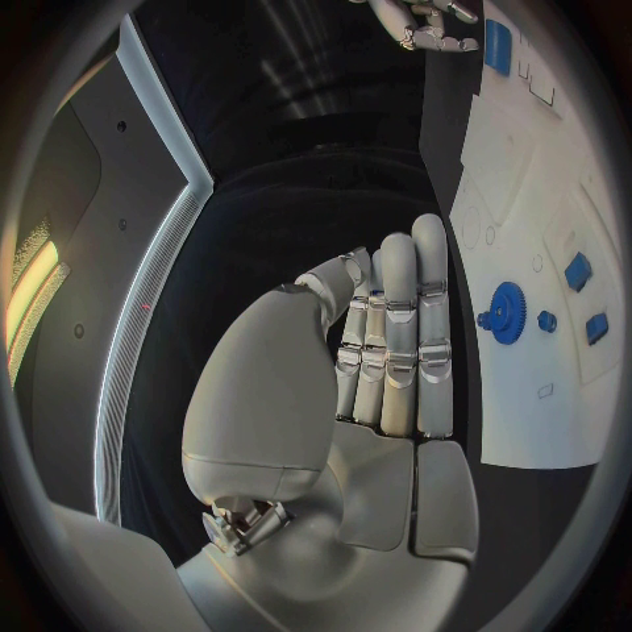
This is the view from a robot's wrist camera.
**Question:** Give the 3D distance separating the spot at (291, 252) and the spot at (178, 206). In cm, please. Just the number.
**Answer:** 122.1

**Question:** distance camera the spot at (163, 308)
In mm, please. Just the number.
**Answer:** 888

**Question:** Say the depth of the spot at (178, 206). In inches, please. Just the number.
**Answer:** 42.9

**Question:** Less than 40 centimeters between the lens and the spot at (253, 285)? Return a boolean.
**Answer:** False

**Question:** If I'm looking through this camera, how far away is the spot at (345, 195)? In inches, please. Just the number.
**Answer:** 28.4

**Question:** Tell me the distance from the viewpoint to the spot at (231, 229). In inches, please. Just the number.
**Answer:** 36.0

